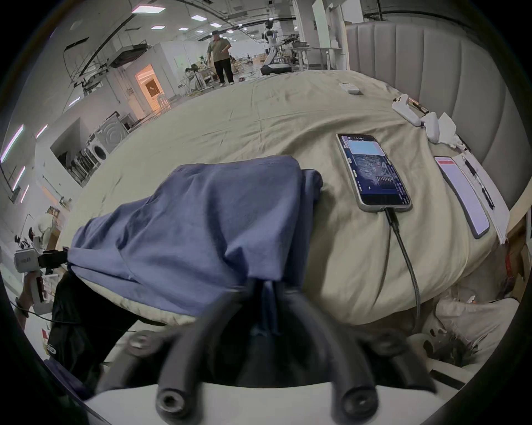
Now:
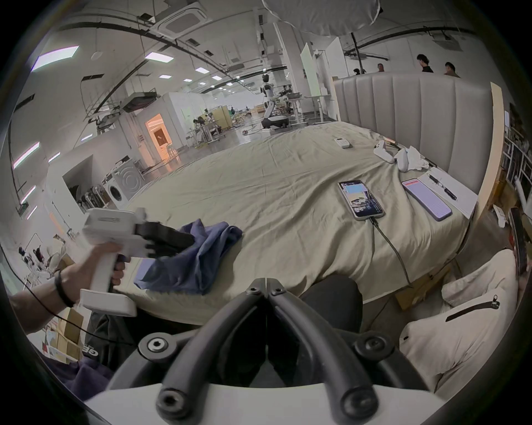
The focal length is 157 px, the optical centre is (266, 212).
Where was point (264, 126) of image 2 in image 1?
[263, 73]
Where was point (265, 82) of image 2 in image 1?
[268, 28]
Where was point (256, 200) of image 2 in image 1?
[206, 154]
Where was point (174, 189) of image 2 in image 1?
[138, 143]
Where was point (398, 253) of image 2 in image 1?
[419, 295]
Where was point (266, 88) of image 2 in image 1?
[268, 34]
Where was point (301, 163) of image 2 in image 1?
[286, 103]
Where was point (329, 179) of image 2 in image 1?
[322, 127]
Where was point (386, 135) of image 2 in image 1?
[407, 94]
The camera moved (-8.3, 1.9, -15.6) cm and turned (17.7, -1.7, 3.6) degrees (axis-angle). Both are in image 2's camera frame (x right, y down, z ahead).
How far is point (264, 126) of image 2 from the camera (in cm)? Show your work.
Same point in image 1: (263, 73)
Lens distortion: too large to triangulate
Depth ≈ 371.3 cm
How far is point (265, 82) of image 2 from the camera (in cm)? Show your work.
Same point in image 1: (268, 28)
Lens distortion: too large to triangulate
Depth ≈ 307.3 cm
